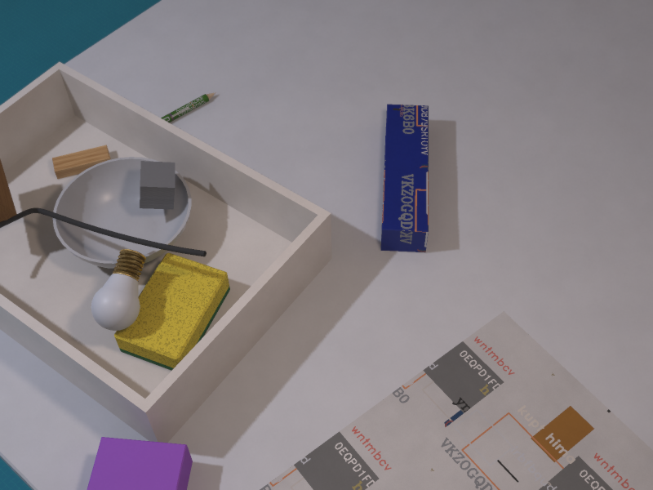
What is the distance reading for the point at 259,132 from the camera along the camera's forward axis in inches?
39.57

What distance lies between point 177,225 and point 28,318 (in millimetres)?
192

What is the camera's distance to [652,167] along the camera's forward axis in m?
0.962

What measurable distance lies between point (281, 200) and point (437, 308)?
0.621ft

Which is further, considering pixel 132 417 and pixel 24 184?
pixel 24 184

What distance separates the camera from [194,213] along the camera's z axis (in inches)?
36.60

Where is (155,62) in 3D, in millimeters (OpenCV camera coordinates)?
(-215, -229, 1082)

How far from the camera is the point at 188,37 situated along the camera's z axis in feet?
3.642

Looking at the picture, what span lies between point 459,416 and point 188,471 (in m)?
0.247

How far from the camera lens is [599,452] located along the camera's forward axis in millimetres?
761

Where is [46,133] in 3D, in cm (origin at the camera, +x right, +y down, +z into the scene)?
(-32.4, -12.9, 99.8)

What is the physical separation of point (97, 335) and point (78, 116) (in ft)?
1.009

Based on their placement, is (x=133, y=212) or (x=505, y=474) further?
(x=133, y=212)

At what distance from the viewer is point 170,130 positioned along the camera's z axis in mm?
905

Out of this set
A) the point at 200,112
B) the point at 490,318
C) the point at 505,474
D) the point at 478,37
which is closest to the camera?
the point at 505,474

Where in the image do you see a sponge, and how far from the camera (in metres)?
(174,311), 0.819 metres

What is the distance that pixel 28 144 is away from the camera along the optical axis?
982mm

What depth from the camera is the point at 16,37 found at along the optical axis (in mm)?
2044
